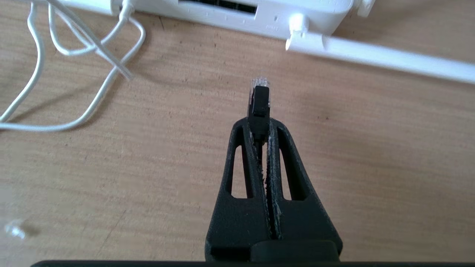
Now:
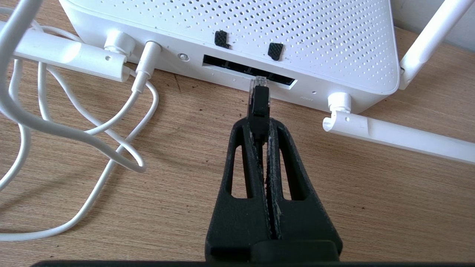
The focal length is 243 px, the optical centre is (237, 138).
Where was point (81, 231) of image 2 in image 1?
[87, 129]
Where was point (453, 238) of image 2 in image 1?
[413, 144]
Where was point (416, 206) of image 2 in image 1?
[379, 118]
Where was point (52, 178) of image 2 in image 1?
[64, 92]
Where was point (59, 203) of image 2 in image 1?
[70, 109]
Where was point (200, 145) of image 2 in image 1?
[181, 69]
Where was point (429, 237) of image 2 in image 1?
[390, 143]
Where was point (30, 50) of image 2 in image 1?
out of view
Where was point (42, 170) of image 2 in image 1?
[56, 86]
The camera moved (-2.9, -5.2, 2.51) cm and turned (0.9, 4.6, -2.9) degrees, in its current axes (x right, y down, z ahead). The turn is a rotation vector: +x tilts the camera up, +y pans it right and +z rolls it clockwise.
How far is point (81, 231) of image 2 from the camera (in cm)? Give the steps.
Same point in image 1: (87, 129)
Lens distortion: small
Without the rotation = (87, 129) rotated by (-0.9, -4.6, 2.9) degrees = (59, 124)
Disparity in y = 124 - 231 = -107 px
Pixels from centre = 124 - 138 = -14 px
Depth = (focal length × move down - pixels from centre × move ahead) / disparity = (243 × (-5.2) - (-14) × 2.51) / (-107) = (-1263.6 - (-35.14)) / (-107) = -1228.46 / (-107) = 11.5 cm
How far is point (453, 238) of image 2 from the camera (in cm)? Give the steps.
Same point in image 1: (413, 144)
Lens distortion: small
Without the rotation = (413, 144) rotated by (-0.9, -4.6, 2.9) degrees = (384, 155)
Disparity in y = 155 - 238 = -83 px
Pixels from centre = 155 - 138 = 17 px
Depth = (focal length × move down - pixels from centre × move ahead) / disparity = (243 × (-5.2) - 17 × 2.51) / (-83) = (-1263.6 - 42.67) / (-83) = -1306.27 / (-83) = 15.7 cm
